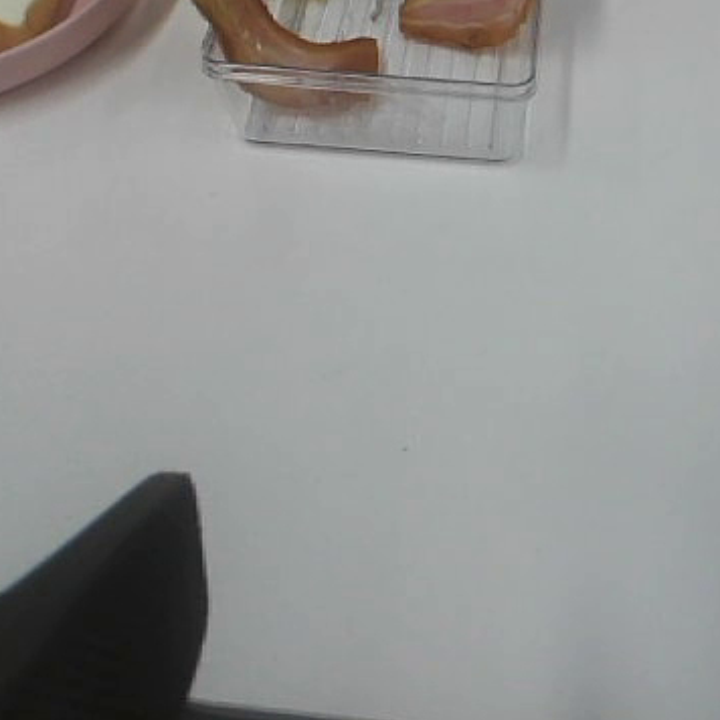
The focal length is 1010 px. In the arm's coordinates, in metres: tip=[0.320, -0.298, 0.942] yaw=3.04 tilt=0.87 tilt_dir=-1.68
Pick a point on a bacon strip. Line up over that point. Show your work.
Bacon strip: at (464, 13)
Going straight down, the gripper lands at: (449, 711)
Gap right in the image: about 0.005 m
Gap up in the image: about 0.292 m
Image right, in the arm's axes = (cos(yaw), sin(yaw)) = (cos(3.04), sin(3.04)) = (-0.995, 0.101)
Image up, in the arm's axes = (-sin(yaw), cos(yaw)) = (-0.101, -0.995)
Move = gap right * image right + gap up * image up = 0.005 * (-0.995, 0.101) + 0.292 * (-0.101, -0.995) = (-0.034, -0.290) m
Goal = tip + move = (0.320, -0.298) + (-0.034, -0.290) = (0.286, -0.588) m
Length of the move = sqrt((-0.034)^2 + (-0.290)^2) = 0.292 m
Lined up before the move (within 0.02 m)? 0.292 >= 0.02, so no
